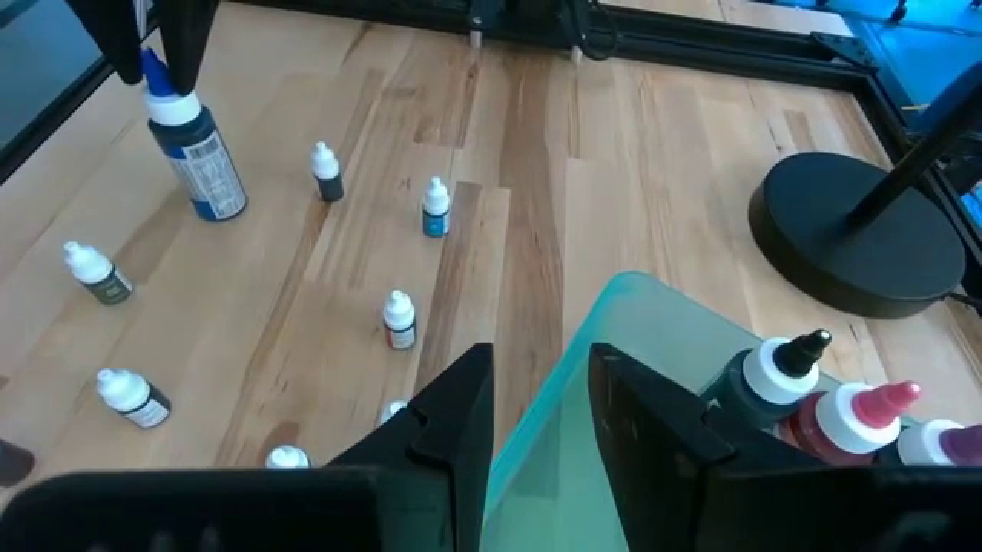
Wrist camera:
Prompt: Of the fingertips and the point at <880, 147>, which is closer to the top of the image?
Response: The point at <880, 147> is closer to the top edge than the fingertips.

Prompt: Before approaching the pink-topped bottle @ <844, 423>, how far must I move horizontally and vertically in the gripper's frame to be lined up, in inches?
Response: Aligning the claw with the pink-topped bottle @ <844, 423> in the gripper's own frame takes 5.4 in right and 3.0 in down.

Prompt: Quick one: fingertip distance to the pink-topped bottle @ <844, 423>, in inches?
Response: The pink-topped bottle @ <844, 423> lies roughly 6.9 in from the fingertips.

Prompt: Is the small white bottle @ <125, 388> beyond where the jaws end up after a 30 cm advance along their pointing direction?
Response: no

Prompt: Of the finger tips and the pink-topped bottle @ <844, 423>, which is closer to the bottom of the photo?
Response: The pink-topped bottle @ <844, 423> is nearer the bottom of the photo than the finger tips.

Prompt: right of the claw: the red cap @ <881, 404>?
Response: yes

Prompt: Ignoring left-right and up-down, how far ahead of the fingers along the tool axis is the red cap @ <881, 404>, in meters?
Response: In the pointing direction, the distance still to close between the jaws and the red cap @ <881, 404> is 0.072 m.

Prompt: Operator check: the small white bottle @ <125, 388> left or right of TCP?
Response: Relative to the end effector, the small white bottle @ <125, 388> falls on the left.

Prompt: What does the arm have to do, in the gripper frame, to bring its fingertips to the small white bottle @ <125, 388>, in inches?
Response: The fingertips will meet the small white bottle @ <125, 388> after a gripper-frame move of 7.6 in left, 3.1 in down and 4.4 in forward.

